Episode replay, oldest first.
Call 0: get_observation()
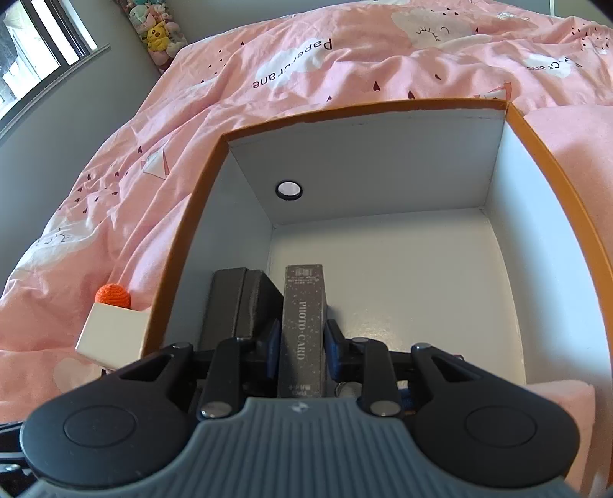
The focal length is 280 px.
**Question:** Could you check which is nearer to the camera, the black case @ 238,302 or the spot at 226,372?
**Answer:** spot at 226,372

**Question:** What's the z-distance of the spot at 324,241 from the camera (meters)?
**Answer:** 0.256

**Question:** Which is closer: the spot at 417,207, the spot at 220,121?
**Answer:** spot at 417,207

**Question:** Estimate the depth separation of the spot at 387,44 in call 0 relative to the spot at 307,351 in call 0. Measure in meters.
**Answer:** 0.274

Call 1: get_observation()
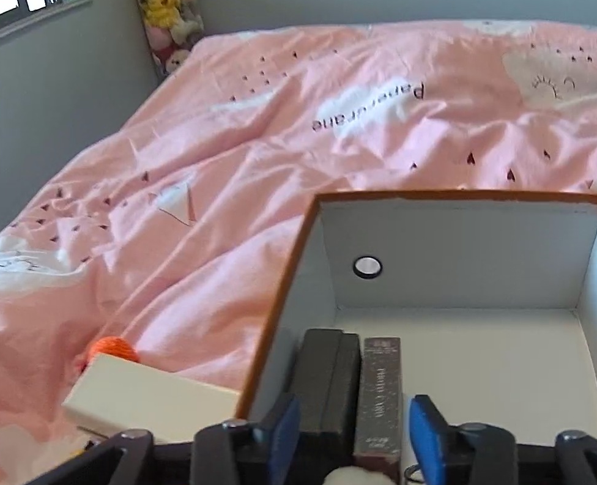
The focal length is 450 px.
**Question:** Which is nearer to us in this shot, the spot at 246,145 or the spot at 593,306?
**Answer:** spot at 593,306

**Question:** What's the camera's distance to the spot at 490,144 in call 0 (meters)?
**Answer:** 0.169

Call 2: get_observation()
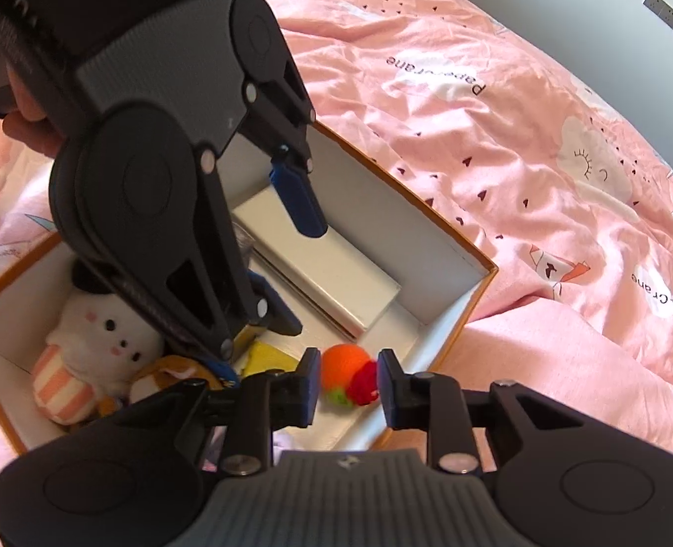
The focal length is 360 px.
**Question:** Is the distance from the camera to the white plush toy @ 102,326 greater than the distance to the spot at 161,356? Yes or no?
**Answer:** No.

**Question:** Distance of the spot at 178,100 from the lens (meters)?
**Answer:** 0.091

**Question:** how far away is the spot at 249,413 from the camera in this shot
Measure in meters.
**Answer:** 0.077

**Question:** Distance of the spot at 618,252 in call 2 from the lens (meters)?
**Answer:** 0.428

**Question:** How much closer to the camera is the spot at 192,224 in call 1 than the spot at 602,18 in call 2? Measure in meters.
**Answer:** 0.474

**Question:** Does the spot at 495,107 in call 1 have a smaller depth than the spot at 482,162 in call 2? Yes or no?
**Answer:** No.

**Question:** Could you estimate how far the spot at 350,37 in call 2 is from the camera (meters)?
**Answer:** 0.545

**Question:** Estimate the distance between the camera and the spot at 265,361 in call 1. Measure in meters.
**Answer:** 0.221

